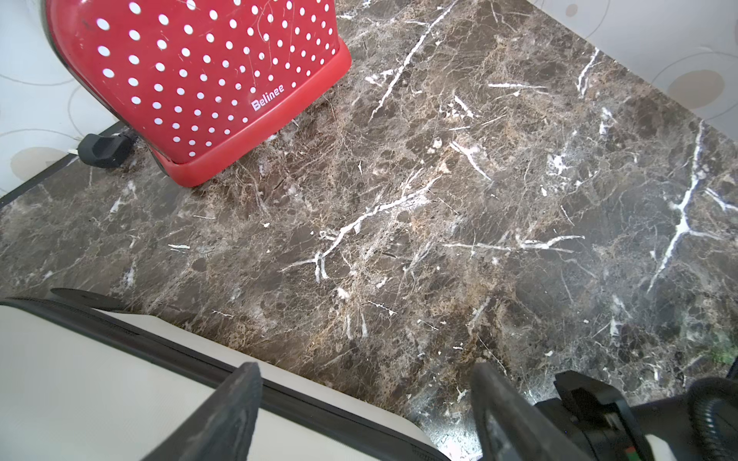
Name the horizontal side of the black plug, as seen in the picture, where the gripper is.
right
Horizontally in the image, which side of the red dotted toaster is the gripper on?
right
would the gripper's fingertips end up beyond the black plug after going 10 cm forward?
no
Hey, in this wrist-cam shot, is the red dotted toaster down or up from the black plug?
up
